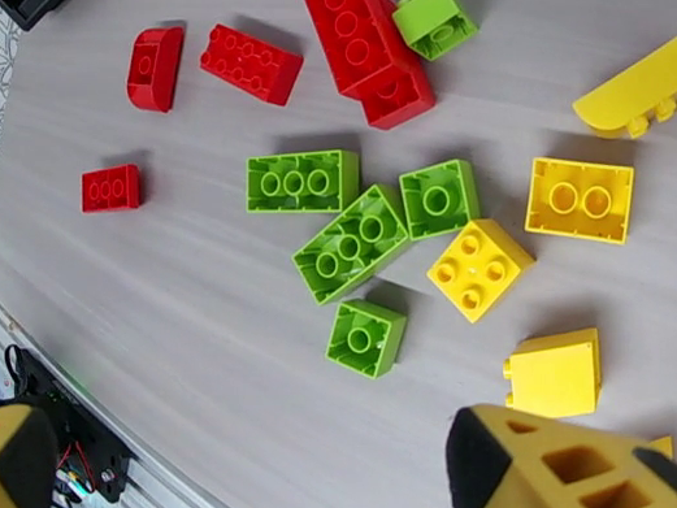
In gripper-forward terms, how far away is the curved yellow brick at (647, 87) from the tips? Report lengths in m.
It's 0.114 m.

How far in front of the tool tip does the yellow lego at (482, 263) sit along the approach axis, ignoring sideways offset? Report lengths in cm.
11.4 cm more.

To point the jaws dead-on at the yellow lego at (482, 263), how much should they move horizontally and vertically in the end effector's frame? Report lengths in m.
To center the yellow lego at (482, 263) on the tool axis, the gripper moves 0.089 m to the right and 0.046 m down.

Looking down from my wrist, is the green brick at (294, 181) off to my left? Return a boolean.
False

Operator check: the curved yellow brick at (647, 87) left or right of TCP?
I'm going with right.

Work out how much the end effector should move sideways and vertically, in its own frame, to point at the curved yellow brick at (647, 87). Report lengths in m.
It's 0.153 m to the right and 0.034 m up in the gripper's frame.

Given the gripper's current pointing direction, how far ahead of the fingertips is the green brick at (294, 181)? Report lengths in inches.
8.2 in.

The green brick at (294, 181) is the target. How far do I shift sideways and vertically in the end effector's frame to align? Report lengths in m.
The sideways and vertical offset from the gripper's axis to the green brick at (294, 181) is 0.016 m to the right and 0.058 m down.

